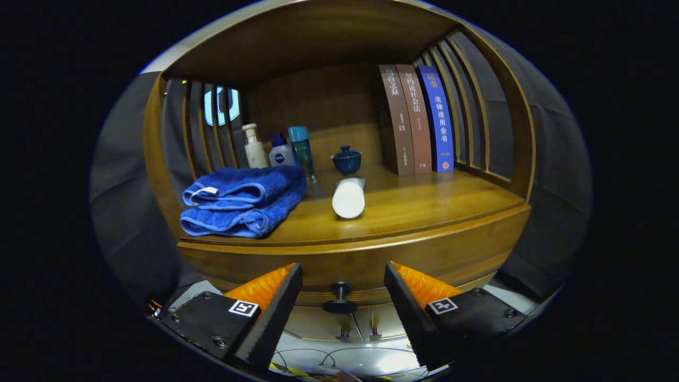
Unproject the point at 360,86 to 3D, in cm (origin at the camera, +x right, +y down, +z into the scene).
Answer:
(4.6, -35.2, 38.1)

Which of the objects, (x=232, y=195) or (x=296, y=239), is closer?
(x=296, y=239)

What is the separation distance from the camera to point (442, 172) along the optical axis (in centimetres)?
30.3

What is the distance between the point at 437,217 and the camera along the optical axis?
0.529 feet

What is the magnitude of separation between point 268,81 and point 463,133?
54.5 cm

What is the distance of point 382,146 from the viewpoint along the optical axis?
0.44 metres

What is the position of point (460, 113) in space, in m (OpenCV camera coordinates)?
(0.248, -0.205, 0.263)

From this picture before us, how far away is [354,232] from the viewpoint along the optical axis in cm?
16.6

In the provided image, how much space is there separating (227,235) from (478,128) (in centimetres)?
43.5

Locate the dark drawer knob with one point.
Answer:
(340, 298)

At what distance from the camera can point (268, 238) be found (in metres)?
0.17

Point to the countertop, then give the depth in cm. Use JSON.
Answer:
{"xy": [424, 201], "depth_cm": 20.1}

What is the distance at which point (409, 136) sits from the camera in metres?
0.29

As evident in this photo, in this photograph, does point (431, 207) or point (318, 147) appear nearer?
point (431, 207)

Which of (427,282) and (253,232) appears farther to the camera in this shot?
(253,232)

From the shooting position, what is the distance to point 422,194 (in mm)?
225

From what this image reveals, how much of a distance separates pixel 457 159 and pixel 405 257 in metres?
0.30

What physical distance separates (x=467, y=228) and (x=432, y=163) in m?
0.23

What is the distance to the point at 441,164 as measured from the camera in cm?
30.3
